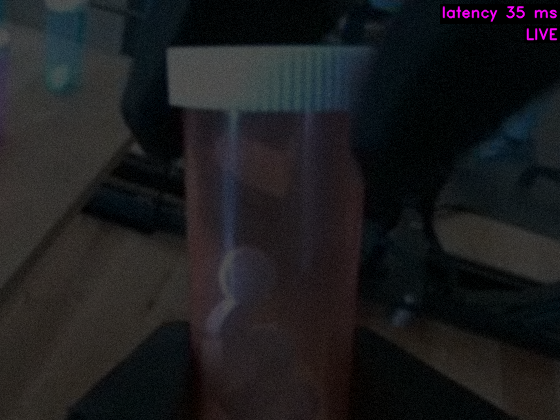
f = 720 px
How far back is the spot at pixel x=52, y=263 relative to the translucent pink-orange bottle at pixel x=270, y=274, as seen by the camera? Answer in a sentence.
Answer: The front-to-back separation from the translucent pink-orange bottle at pixel x=270, y=274 back to the spot at pixel x=52, y=263 is 446 millimeters.
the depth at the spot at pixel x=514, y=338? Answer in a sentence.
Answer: The depth of the spot at pixel x=514, y=338 is 585 millimeters.
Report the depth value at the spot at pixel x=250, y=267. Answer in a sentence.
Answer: The distance between the camera and the spot at pixel x=250, y=267 comes out to 90 millimeters.
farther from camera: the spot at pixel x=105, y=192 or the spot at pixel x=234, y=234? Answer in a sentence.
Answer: Of the spot at pixel x=105, y=192 and the spot at pixel x=234, y=234, the camera is farther from the spot at pixel x=105, y=192.
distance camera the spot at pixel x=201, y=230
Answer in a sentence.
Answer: The spot at pixel x=201, y=230 has a depth from the camera of 92 millimeters.
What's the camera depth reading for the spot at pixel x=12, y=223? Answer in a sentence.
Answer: The spot at pixel x=12, y=223 appears at a camera distance of 337 millimeters.
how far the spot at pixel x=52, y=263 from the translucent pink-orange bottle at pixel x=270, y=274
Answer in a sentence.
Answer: Measured point to point, the spot at pixel x=52, y=263 and the translucent pink-orange bottle at pixel x=270, y=274 are 479 millimeters apart.
